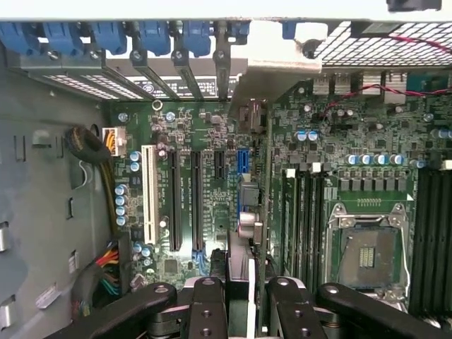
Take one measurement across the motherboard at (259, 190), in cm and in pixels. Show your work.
Real span ≈ 27.1 cm
Edges: (117, 185), (417, 196)
Span in pixels = √((417 - 117)² + (196 - 185)²) = 300 px
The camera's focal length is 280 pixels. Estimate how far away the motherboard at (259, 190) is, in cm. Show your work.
Distance from the camera = focal length × real span / span in pixels = 280 × 27.1 / 300 = 25.3 cm
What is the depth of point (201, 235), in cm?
25.2
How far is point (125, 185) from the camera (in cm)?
24.7
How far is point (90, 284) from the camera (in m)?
0.194
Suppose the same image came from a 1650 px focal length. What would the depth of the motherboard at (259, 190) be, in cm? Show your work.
Distance from the camera = focal length × real span / span in pixels = 1650 × 27.1 / 300 = 149.1 cm
